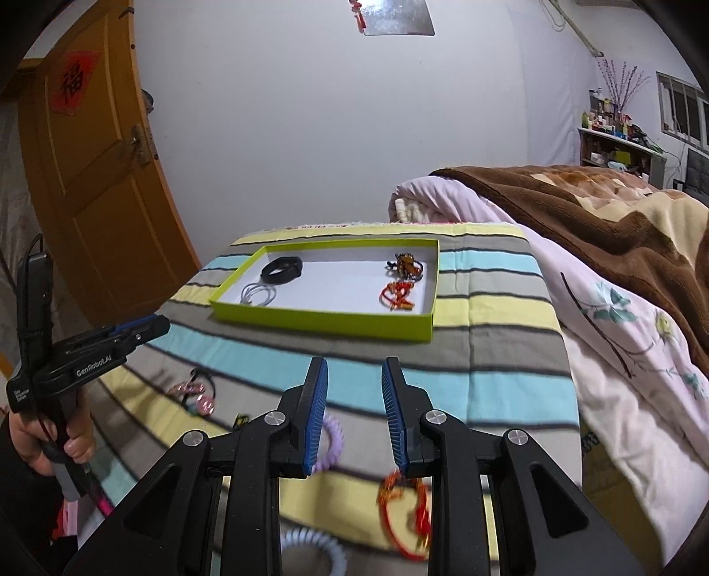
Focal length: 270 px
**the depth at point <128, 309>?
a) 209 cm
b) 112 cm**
b

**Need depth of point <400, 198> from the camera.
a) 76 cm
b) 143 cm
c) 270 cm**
a

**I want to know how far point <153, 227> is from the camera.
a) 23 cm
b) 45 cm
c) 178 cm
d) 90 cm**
d

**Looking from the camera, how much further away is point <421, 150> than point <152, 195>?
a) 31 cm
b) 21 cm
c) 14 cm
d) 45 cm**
d

